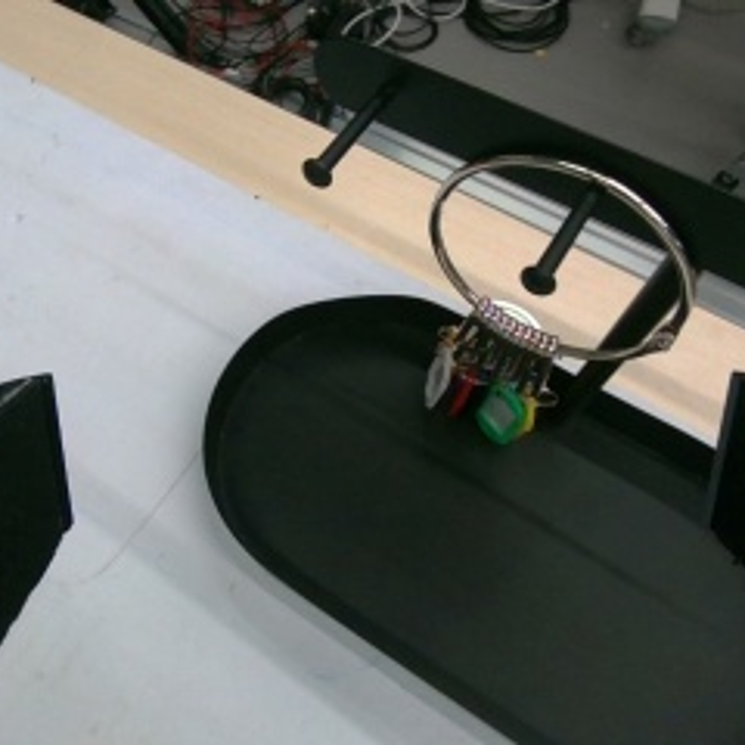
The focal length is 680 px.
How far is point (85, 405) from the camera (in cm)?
36.2
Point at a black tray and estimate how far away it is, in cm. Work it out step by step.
Pixel: (519, 563)
Edge pixels: (461, 703), (619, 403)
Size in pixels = √((619 − 461)² + (703 − 403)²) = 339 px
Real size ≈ 15.6 cm
Depth = focal length × real size / size in pixels = 680 × 15.6 / 339 = 31.3 cm
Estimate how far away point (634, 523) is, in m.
0.318
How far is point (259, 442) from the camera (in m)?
0.346
